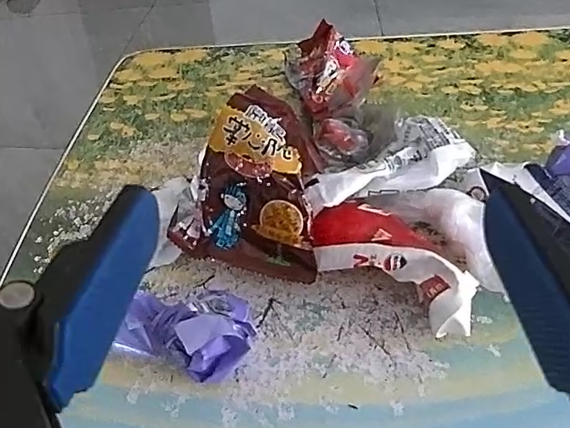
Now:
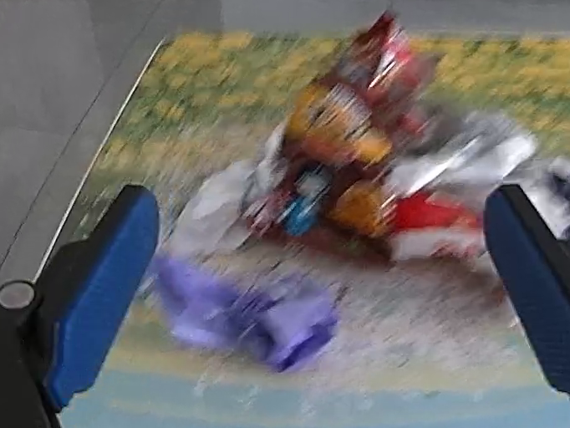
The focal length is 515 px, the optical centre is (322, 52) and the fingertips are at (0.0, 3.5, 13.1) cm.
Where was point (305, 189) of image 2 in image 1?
[228, 205]
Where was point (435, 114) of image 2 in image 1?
[371, 122]
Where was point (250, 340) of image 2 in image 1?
[173, 351]
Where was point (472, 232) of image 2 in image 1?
[398, 243]
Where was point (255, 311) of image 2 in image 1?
[174, 323]
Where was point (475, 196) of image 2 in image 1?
[408, 205]
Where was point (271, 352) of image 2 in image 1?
[191, 363]
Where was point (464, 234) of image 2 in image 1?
[388, 245]
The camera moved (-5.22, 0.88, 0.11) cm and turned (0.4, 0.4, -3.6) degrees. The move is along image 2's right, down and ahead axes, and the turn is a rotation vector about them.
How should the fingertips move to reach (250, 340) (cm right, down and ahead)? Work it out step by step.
In image 1: (173, 351)
Lens distortion: too large to triangulate
Depth by eye ≈ 22.4 cm
Right of the camera ≈ -3.6 cm
Down from the camera ≈ 14.2 cm
From the fingertips = (right, down, depth) - fingertips = (-3.6, 14.2, 22.4) - (0.0, 3.5, 13.1) = (-3.6, 10.7, 9.3) cm
Between the fingers? no
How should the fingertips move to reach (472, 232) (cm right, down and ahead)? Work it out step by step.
In image 1: (398, 243)
Lens distortion: too large to triangulate
Depth by eye ≈ 25.8 cm
Right of the camera ≈ 8.1 cm
Down from the camera ≈ 9.7 cm
From the fingertips = (right, down, depth) - fingertips = (8.1, 9.7, 25.8) - (0.0, 3.5, 13.1) = (8.1, 6.2, 12.7) cm
Between the fingers? no
